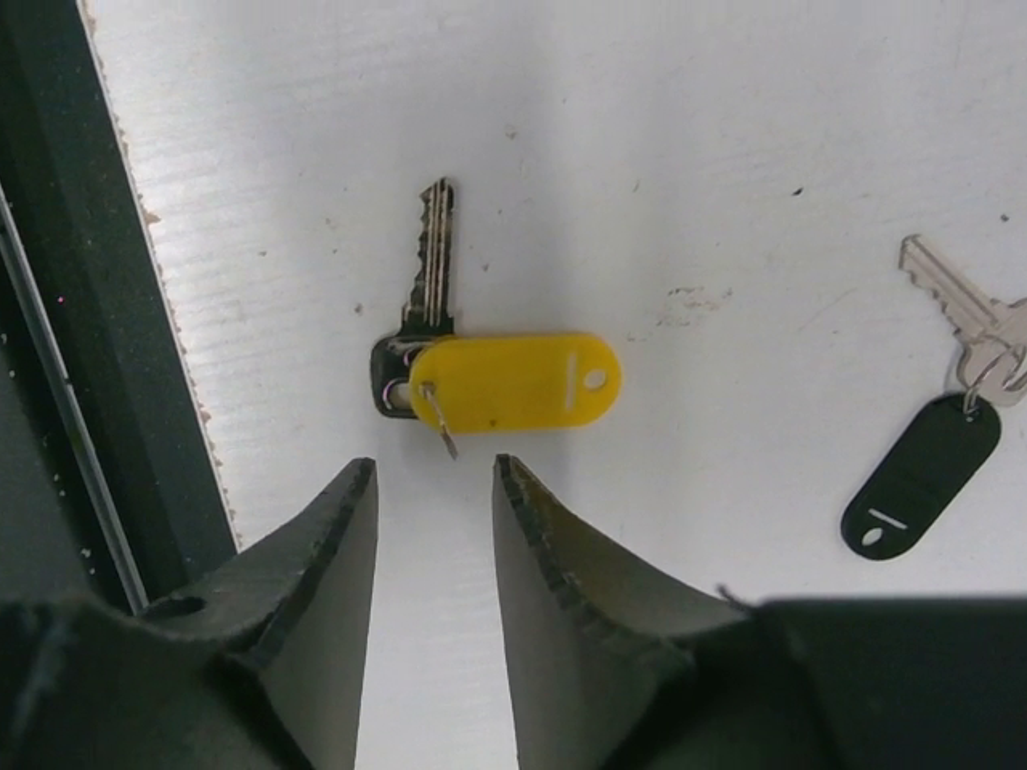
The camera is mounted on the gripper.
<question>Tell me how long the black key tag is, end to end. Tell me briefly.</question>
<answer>Tip to tip, the black key tag measures about 4.8cm.</answer>
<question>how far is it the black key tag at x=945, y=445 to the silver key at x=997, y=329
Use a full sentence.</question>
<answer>In the real scene, the black key tag at x=945, y=445 and the silver key at x=997, y=329 are separated by 3.0cm, point to point.</answer>
